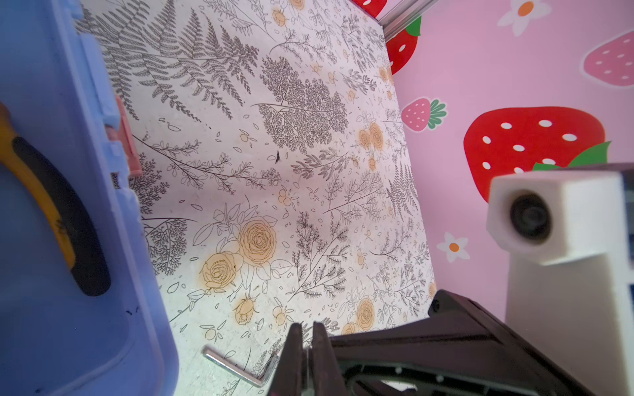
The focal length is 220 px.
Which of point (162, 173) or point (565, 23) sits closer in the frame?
point (162, 173)

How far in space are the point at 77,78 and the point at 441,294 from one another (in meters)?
0.21

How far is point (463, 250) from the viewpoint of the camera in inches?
18.35

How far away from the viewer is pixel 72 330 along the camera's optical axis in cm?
12.1

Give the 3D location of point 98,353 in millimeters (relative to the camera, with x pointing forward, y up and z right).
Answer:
(126, -78, -120)

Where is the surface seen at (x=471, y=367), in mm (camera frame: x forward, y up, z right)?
(87, -58, 64)

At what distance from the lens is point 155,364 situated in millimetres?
90

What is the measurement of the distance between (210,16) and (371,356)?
27.9cm

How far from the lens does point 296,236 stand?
0.775 feet

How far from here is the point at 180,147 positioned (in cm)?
17.3

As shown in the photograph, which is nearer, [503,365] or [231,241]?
[503,365]

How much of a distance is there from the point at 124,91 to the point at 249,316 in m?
0.18

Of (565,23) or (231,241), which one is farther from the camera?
(565,23)

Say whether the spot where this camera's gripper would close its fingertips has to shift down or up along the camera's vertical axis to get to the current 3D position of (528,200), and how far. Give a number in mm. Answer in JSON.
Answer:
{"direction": "up", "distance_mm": 54}

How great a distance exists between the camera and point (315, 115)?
28.4 cm

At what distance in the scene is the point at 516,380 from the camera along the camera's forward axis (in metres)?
0.08

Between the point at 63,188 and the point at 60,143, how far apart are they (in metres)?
0.04

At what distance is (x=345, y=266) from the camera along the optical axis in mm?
281

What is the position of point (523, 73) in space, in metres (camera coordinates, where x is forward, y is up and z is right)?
(0.371, 0.211, 0.362)

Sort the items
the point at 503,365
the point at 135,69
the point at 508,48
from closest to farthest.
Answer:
the point at 503,365 → the point at 135,69 → the point at 508,48

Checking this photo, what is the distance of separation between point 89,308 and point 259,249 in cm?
11.4

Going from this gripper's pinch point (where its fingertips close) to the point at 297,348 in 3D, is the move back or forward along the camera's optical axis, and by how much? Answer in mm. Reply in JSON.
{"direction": "back", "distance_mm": 18}

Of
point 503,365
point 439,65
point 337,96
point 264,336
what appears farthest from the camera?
point 439,65

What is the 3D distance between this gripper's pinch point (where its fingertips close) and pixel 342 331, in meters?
0.19

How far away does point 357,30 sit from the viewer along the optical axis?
1.281ft

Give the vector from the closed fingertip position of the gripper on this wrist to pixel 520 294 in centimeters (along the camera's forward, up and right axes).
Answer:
(1.2, 1.2, 10.4)

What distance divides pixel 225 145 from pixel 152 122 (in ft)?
0.18
